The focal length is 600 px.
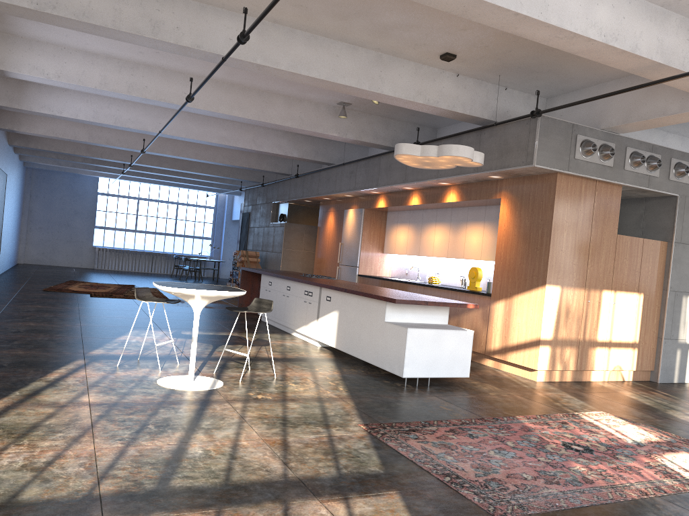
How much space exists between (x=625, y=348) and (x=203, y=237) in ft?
66.0

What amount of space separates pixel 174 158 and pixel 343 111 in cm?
906

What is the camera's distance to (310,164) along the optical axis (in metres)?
16.3

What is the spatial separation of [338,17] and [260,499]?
5.18 meters

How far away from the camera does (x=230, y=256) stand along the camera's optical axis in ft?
83.1

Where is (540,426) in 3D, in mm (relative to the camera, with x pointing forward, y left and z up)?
(5380, -1543, -1404)

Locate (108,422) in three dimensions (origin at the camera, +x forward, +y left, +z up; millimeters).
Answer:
(4335, 1899, -1102)

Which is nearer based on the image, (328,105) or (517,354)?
(517,354)

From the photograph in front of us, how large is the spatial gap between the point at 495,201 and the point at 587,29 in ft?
13.2

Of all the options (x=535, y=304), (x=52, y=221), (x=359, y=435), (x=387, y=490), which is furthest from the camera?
(x=52, y=221)

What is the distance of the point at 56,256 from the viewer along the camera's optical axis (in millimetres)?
22725

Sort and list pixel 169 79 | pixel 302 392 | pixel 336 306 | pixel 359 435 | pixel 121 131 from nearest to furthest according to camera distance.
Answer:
pixel 359 435 < pixel 302 392 < pixel 336 306 < pixel 169 79 < pixel 121 131

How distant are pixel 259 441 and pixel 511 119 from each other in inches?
208

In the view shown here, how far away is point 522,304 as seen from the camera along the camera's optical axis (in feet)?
26.3

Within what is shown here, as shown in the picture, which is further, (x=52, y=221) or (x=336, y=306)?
(x=52, y=221)

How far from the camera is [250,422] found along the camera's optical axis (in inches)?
184

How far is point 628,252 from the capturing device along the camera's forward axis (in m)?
8.28

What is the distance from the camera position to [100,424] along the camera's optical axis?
4259 millimetres

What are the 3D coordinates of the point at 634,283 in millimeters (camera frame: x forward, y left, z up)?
(8368, -3712, -171)

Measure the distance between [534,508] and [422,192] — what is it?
759 centimetres

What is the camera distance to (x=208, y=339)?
8568 mm

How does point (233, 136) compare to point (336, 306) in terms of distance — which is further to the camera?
point (233, 136)

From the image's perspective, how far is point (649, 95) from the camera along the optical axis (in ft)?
23.4
